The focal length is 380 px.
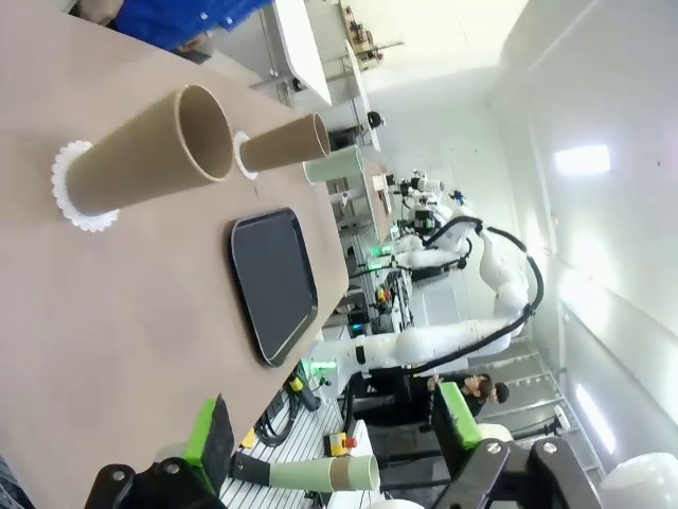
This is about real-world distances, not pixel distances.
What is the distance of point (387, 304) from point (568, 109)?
252.0cm

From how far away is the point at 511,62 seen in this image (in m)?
3.752

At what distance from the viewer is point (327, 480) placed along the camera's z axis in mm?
749

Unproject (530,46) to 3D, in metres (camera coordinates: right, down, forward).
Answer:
(2.079, -2.283, 3.324)

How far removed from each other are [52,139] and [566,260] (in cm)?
448.4

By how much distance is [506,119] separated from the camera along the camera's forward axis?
15.434ft

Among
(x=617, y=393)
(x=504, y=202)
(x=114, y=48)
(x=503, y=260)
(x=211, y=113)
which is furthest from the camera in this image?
(x=504, y=202)

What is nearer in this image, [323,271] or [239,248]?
[239,248]

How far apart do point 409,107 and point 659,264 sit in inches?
143.88

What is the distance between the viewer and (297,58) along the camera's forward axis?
4.265 ft

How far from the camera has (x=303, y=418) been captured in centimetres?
106.7

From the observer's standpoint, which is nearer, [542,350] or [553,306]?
[553,306]

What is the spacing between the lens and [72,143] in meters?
0.315

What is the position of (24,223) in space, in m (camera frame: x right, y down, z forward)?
(-0.270, -0.030, 0.253)

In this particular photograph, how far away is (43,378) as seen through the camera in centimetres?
24.4

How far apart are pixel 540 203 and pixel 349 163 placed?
13.406ft

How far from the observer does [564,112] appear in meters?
3.075

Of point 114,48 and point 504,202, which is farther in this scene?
point 504,202

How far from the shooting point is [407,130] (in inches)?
213.93

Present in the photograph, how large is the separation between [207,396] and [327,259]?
27.50 inches

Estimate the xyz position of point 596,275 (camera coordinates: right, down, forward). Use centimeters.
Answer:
(246.5, 15.9, 306.3)

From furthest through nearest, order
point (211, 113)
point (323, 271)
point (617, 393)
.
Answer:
point (617, 393) → point (323, 271) → point (211, 113)

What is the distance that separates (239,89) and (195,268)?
444 millimetres
